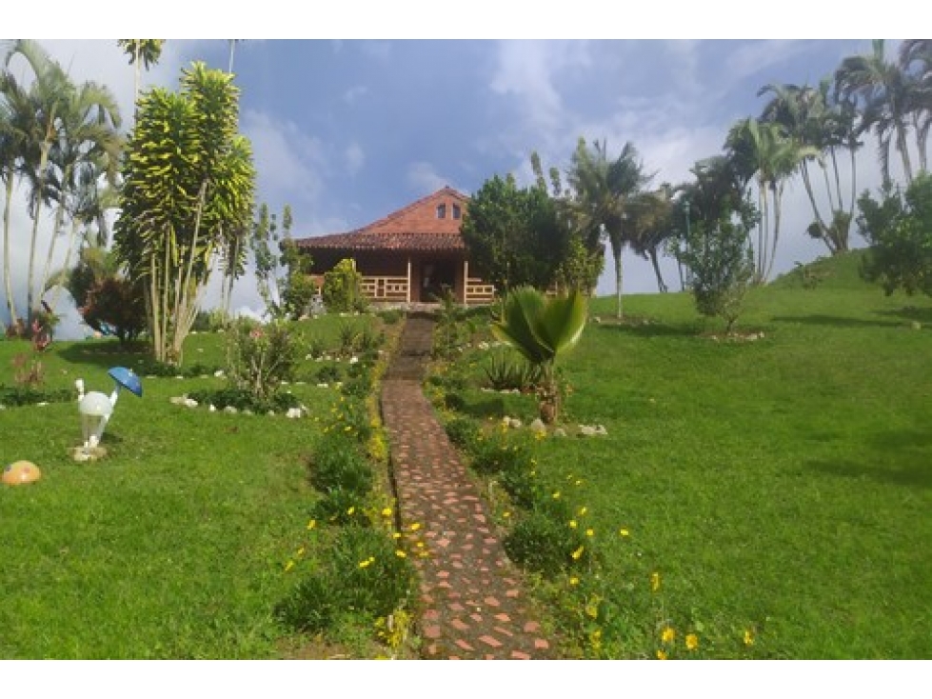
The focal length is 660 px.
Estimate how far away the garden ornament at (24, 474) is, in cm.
675.4
